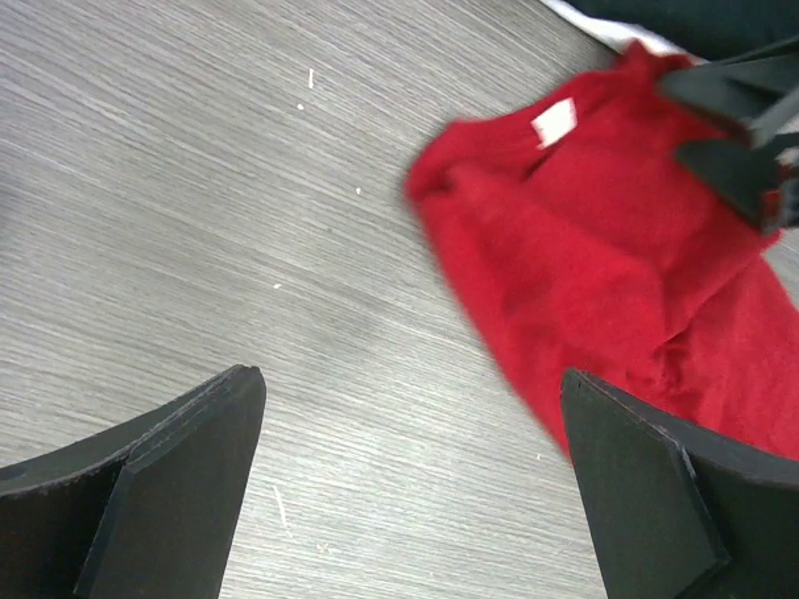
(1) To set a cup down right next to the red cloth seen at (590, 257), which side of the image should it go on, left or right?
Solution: right
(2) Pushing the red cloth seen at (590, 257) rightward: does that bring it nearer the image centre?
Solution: no
